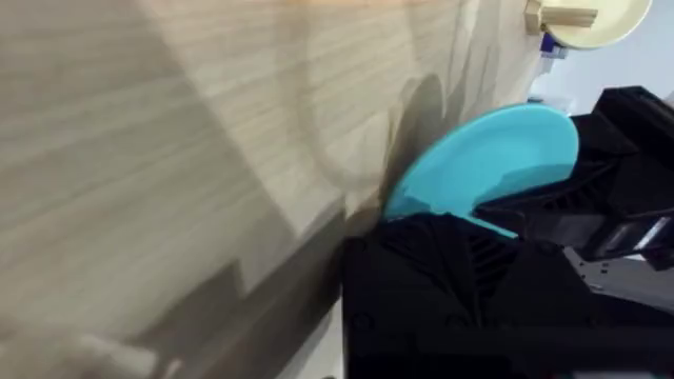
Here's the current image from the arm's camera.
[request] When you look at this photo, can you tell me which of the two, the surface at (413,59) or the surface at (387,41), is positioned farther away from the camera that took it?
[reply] The surface at (413,59), it's more distant.
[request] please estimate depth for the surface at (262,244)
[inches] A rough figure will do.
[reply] Approximately 4 inches.
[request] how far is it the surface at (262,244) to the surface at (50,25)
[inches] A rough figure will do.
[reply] I'd say 3 inches.
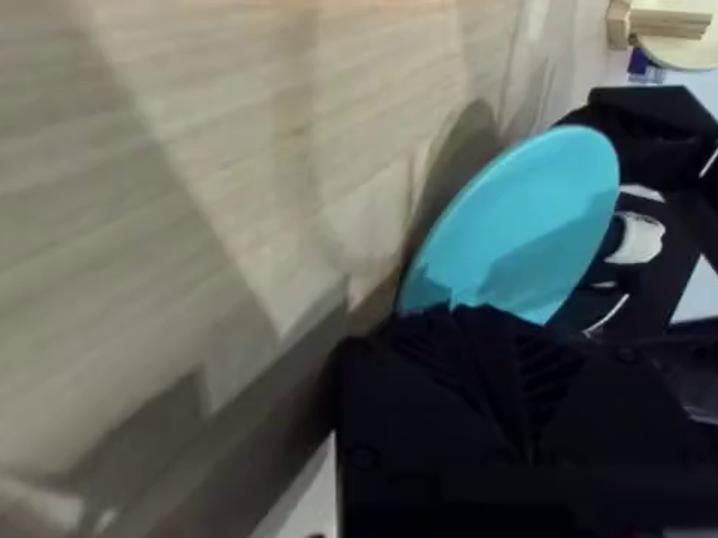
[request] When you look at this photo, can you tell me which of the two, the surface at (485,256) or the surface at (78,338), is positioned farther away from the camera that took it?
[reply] The surface at (485,256), it's more distant.
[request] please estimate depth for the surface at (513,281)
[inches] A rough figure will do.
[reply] Approximately 9 inches.
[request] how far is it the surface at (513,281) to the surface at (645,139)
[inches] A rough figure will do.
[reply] I'd say 4 inches.
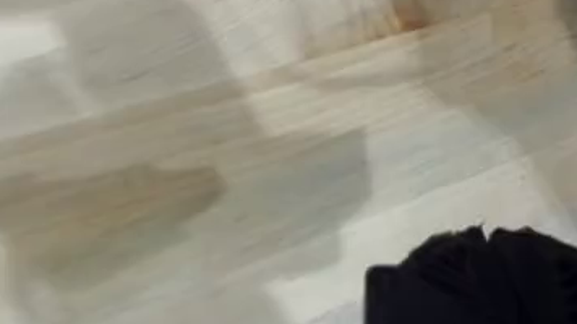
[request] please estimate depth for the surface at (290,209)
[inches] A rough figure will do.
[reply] Approximately 12 inches.
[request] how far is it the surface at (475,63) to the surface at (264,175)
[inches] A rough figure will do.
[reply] I'd say 5 inches.
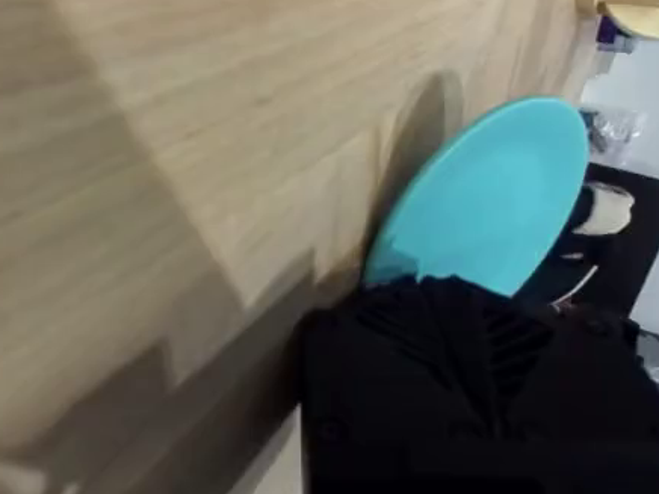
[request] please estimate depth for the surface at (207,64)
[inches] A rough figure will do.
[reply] Approximately 3 inches.
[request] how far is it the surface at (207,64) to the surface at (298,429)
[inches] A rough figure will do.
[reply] I'd say 5 inches.
